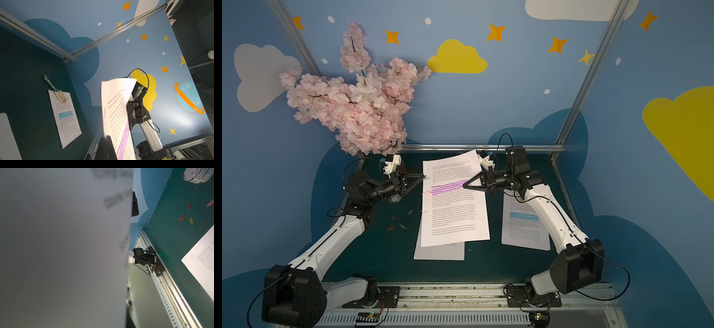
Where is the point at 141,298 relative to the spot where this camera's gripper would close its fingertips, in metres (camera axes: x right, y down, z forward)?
(0.254, 0.309, 0.580)

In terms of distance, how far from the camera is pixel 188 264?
0.349m

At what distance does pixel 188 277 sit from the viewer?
344mm

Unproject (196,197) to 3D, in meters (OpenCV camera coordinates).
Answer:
(0.378, -0.196, 0.338)

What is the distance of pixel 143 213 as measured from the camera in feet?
2.277

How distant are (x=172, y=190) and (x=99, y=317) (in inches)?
26.48

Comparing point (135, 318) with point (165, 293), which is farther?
point (135, 318)

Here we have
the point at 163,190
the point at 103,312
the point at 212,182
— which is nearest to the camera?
the point at 103,312

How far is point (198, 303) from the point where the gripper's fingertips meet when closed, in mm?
404

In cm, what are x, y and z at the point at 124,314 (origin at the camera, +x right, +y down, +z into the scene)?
(1.2, 4.2, 6.3)

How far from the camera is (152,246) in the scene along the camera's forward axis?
0.603 m

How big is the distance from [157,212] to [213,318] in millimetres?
561

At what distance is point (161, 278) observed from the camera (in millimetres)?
493

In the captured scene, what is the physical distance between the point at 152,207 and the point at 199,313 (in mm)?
615

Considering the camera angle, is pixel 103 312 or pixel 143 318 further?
pixel 143 318

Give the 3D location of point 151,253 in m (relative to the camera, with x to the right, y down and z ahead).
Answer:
(0.298, 0.030, 0.572)

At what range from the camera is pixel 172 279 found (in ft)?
1.384

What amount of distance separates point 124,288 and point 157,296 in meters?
0.552

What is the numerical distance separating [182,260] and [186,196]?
0.923 feet

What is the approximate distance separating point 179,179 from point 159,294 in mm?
598

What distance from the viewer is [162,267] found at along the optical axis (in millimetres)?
483

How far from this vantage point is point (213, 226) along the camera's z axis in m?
0.275

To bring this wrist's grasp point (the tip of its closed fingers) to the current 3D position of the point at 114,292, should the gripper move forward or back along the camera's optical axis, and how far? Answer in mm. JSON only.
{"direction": "back", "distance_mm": 21}

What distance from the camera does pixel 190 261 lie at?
341 millimetres

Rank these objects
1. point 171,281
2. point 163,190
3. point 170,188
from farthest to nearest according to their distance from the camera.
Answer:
point 163,190 > point 170,188 > point 171,281

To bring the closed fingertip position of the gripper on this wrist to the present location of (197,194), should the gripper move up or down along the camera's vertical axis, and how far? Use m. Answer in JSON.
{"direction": "up", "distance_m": 0.252}

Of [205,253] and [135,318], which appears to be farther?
[135,318]
